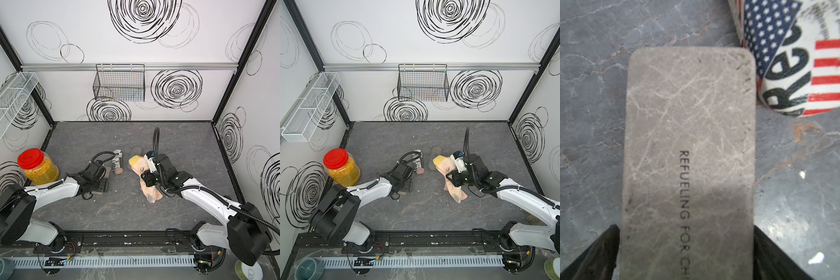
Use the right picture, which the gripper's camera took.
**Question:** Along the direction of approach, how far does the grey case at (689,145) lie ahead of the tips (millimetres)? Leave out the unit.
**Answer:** 6

